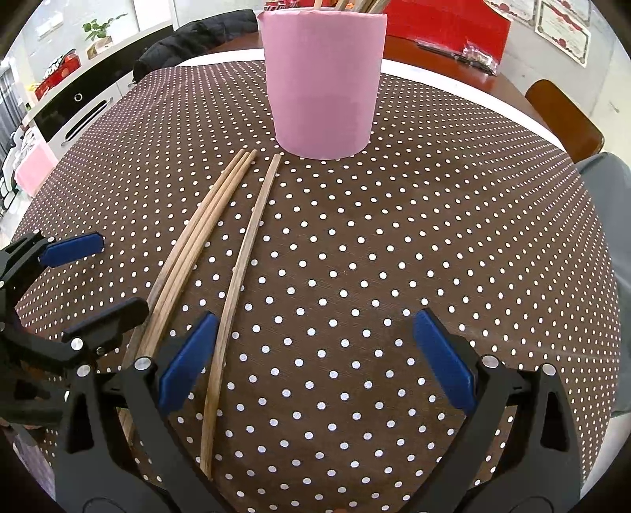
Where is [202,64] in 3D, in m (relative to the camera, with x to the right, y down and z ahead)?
(-0.233, -0.362, 0.353)

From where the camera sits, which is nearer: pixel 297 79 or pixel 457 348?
pixel 457 348

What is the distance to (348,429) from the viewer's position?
8.7 cm

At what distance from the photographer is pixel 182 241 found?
135 millimetres

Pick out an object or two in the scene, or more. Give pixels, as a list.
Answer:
- dark cabinet [78, 107]

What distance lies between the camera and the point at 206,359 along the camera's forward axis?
0.304ft

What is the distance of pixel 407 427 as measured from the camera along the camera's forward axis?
3.36 inches

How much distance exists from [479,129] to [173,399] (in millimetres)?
338

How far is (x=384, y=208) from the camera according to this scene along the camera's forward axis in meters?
0.150

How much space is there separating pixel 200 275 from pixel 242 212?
4.9cm

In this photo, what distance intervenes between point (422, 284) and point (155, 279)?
15.9 cm

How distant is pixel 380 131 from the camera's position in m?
0.197

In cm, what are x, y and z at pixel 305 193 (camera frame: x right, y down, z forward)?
(-0.8, -3.2, 15.7)

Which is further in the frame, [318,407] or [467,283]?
[467,283]

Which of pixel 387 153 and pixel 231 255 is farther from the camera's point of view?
pixel 387 153

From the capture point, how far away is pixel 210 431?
0.083 metres

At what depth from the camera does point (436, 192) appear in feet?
0.522

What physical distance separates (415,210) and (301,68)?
0.114m
